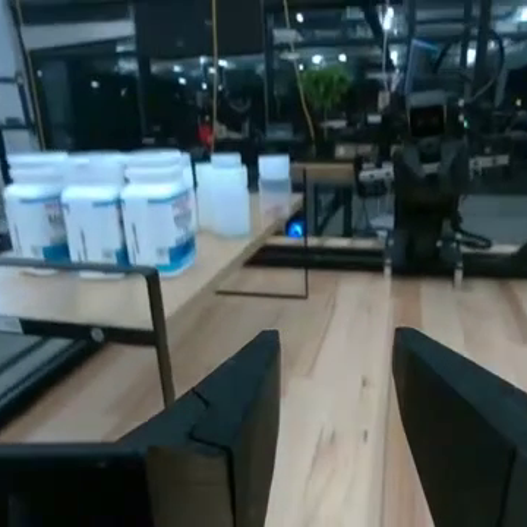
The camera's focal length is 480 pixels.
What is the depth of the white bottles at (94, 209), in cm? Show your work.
Physical size ≈ 3.7 cm
Edge pixels: (63, 211), (121, 208)
Apparent size = sqrt((121 - 63)^2 + (211 - 208)^2) = 58 px
Depth = focal length * physical size / apparent size = 480 * 3.7 / 58 = 30.6 cm
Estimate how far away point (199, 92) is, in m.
3.946
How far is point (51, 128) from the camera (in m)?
4.180
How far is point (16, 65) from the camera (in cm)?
399.5
